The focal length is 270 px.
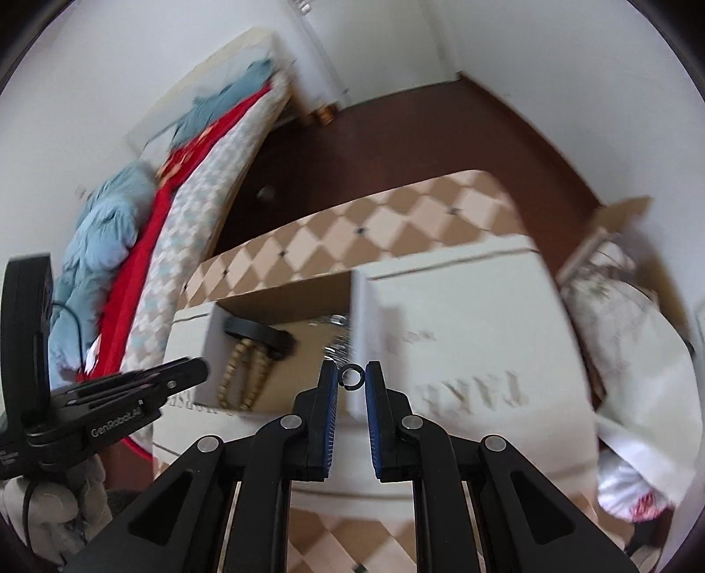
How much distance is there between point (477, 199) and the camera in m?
0.299

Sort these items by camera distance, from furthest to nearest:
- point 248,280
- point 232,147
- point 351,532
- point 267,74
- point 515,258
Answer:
point 267,74 > point 232,147 > point 248,280 > point 515,258 > point 351,532

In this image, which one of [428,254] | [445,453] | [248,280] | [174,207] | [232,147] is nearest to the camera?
[445,453]

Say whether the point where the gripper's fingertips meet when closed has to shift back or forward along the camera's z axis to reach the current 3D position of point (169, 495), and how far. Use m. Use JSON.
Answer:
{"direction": "back", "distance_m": 0.087}

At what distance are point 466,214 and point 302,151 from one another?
1.544 m

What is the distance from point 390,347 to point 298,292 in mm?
104

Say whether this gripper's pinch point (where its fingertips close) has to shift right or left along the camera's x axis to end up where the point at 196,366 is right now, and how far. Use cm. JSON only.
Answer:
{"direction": "left", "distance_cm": 11.5}

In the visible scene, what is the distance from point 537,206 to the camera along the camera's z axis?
0.750m

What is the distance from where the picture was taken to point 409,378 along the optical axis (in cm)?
23.5

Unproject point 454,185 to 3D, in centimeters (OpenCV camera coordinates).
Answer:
(13.9, -15.3, 32.4)

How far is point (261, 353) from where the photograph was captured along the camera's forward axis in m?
0.290

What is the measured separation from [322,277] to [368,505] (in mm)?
211

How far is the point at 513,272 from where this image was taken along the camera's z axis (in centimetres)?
24.1

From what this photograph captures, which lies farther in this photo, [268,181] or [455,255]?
[268,181]

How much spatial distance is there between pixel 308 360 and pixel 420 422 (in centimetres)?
22.0

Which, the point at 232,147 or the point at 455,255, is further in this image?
the point at 232,147

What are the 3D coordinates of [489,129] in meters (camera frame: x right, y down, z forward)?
(0.687, -0.838, 1.019)

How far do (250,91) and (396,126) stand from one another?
2.878 feet

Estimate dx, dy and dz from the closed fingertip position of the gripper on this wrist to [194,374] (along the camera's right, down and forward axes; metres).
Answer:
(-0.114, 0.018, 0.041)

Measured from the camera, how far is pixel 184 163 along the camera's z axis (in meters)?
0.985

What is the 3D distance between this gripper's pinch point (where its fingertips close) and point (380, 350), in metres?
0.113

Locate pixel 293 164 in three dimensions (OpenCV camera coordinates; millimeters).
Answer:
(-341, -809, 1463)

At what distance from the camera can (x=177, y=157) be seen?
120.7 cm

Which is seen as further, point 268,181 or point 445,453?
point 268,181

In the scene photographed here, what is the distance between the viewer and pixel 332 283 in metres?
0.246

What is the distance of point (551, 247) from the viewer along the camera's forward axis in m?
0.671

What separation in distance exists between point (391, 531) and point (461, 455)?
18.9cm
